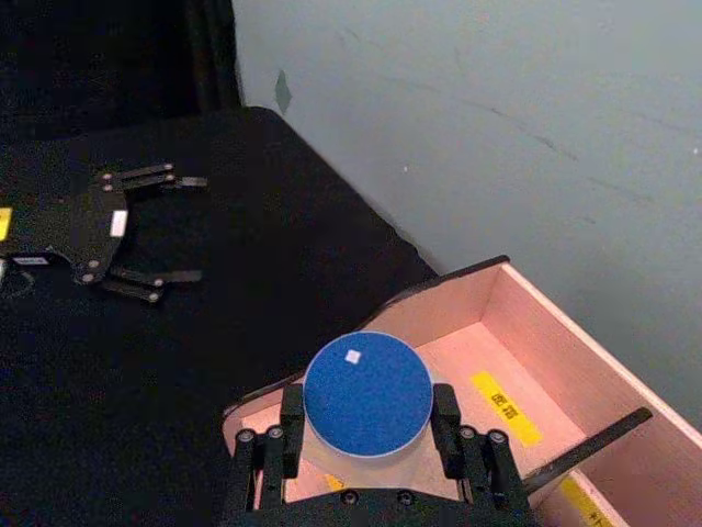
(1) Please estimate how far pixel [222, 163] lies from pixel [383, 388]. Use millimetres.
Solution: Approx. 540 mm.
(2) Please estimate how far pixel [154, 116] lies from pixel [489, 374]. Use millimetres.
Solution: Approx. 810 mm.
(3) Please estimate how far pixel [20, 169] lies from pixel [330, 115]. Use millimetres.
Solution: Approx. 439 mm.
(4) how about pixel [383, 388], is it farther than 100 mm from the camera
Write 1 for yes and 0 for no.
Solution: 1
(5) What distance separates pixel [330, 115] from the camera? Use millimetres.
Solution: Approx. 582 mm.
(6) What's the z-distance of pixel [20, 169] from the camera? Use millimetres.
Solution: Approx. 596 mm.
